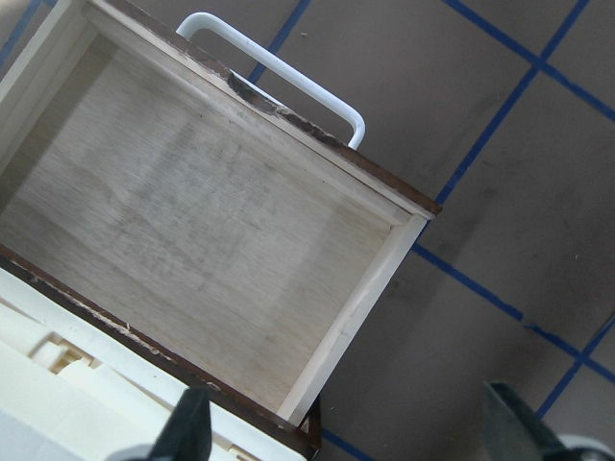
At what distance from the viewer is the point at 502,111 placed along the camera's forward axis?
0.472 m

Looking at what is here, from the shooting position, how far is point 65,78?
365 millimetres

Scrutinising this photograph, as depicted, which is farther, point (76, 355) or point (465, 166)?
point (465, 166)

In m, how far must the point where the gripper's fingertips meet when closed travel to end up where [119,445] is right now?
0.126

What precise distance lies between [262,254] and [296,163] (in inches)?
3.22

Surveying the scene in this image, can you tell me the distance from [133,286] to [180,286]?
0.126ft

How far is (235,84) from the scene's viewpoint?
31.9 centimetres

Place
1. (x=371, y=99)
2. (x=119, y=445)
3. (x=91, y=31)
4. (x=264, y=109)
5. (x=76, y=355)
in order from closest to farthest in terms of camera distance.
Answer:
(x=119, y=445)
(x=76, y=355)
(x=264, y=109)
(x=91, y=31)
(x=371, y=99)

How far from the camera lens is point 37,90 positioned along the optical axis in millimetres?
344

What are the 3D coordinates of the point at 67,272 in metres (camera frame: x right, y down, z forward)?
(-0.198, 0.033, 0.365)

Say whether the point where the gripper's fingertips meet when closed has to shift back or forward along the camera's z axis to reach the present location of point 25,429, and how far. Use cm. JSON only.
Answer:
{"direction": "forward", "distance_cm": 3.5}

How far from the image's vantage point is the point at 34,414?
0.202 m

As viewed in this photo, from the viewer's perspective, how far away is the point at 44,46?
321mm

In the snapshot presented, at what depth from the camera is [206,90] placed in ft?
1.104

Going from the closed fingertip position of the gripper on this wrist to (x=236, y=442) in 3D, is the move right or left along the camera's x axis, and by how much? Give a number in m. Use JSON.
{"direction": "left", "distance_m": 0.056}

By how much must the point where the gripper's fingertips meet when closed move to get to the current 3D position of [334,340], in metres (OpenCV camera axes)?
(0.007, 0.024, 0.177)

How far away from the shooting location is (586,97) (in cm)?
47.0

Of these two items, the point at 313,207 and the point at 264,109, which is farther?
the point at 313,207

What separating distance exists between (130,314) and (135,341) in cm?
8.8

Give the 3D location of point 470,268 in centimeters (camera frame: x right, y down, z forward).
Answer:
(17.6, 3.9, 48.7)

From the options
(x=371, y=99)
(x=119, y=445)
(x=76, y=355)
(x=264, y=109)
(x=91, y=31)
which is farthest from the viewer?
(x=371, y=99)

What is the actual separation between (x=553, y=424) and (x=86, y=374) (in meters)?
0.494

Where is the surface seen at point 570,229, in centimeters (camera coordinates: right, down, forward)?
(28.3, -0.3, 48.2)

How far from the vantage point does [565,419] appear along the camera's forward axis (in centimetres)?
50.0

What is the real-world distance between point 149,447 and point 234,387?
0.484ft

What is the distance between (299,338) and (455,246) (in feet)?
0.701

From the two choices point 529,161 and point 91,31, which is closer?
point 91,31
